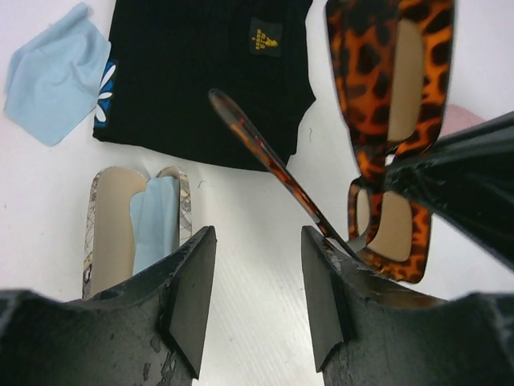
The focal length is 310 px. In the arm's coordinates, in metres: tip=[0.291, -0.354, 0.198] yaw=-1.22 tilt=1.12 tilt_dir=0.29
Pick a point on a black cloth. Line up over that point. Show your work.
Black cloth: pixel (177, 50)
Spot straight below the gripper: (238, 252)
Offset right in the picture ≈ -0.068 m
Offset up in the picture ≈ 0.210 m
Picture right, in the arm's axes = (cos(yaw), sin(yaw)) = (cos(-1.22), sin(-1.22)) = (0.344, -0.939)
Picture up, in the arm's axes = (-sin(yaw), cos(yaw)) = (0.939, 0.344)
Move = offset right × picture right + offset up × picture up = -0.068 × (0.344, -0.939) + 0.210 × (0.939, 0.344) = (0.174, 0.136) m
Goal = tip + move = (0.291, -0.354) + (0.174, 0.136) = (0.465, -0.218) m
Length of the move = √(0.174² + 0.136²) = 0.221 m
Lined up before moving (within 0.02 m)? 0.221 ≥ 0.02, so no
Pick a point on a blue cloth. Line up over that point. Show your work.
Blue cloth: pixel (54, 75)
Spot straight below the gripper: (238, 252)
Offset right in the picture ≈ -0.199 m
Offset up in the picture ≈ 0.185 m
Picture right, in the arm's axes = (cos(yaw), sin(yaw)) = (cos(-1.22), sin(-1.22)) = (0.344, -0.939)
Picture up, in the arm's axes = (-sin(yaw), cos(yaw)) = (0.939, 0.344)
Move = offset right × picture right + offset up × picture up = -0.199 × (0.344, -0.939) + 0.185 × (0.939, 0.344) = (0.105, 0.251) m
Goal = tip + move = (0.291, -0.354) + (0.105, 0.251) = (0.396, -0.103) m
Length of the move = √(0.105² + 0.251²) = 0.272 m
Lined up before moving (within 0.02 m)? 0.272 ≥ 0.02, so no
